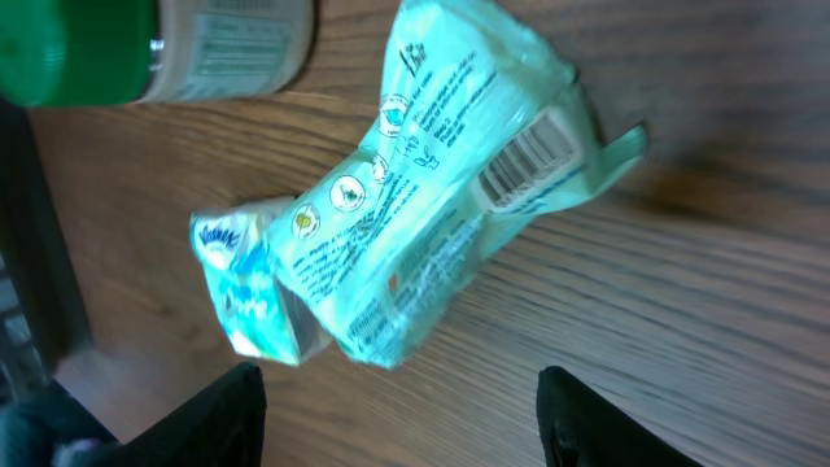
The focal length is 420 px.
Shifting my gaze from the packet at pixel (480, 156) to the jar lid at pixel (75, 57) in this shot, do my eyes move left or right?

Left.

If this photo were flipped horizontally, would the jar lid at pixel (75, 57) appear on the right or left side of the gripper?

Right.

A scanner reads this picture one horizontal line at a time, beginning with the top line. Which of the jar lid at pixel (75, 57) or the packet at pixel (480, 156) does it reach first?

The jar lid.

